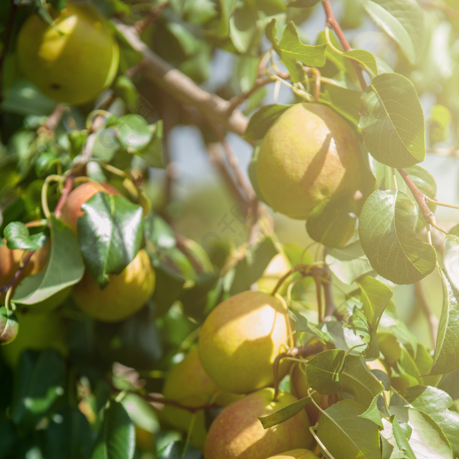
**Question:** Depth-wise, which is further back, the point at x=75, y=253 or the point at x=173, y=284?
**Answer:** That would be the point at x=173, y=284.

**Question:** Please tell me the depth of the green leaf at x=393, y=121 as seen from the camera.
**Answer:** 0.365 meters or so.

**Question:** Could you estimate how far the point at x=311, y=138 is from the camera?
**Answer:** Estimated at 0.385 meters.

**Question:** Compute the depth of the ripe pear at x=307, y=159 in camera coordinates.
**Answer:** Roughly 0.384 meters.

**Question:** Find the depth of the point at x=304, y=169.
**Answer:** It's 0.384 meters away.

